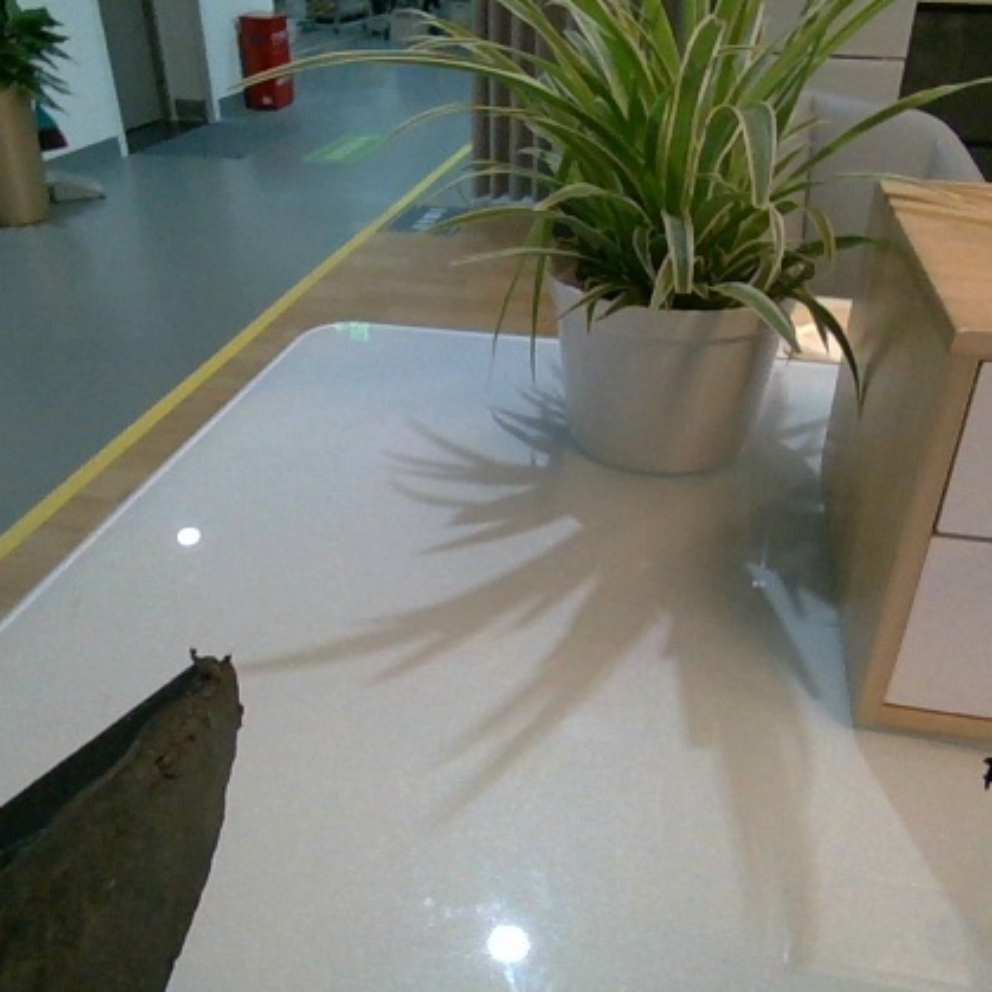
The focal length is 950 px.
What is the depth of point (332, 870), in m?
0.393
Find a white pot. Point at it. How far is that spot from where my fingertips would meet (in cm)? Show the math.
Where the fingertips would meet: pixel (614, 697), depth ≈ 10.2 cm
White pot: pixel (661, 384), depth ≈ 62.0 cm
Ahead = object depth - fingertip depth = 62.0 - 10.2 = 51.8 cm
Right of the fingertips ≈ 7.6 cm
Down from the fingertips ≈ -9.6 cm
Straight-line distance = √(ahead² + right² + down²) = √(51.8² + 7.6² + (-9.6)²) = 53.2 cm
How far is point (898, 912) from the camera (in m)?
0.381
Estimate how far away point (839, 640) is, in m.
0.528
